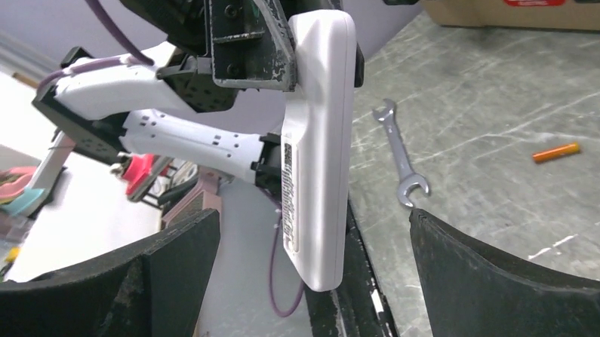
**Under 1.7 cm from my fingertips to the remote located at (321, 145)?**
no

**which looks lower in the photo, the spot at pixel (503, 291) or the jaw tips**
the spot at pixel (503, 291)

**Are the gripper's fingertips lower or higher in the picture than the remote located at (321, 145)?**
lower

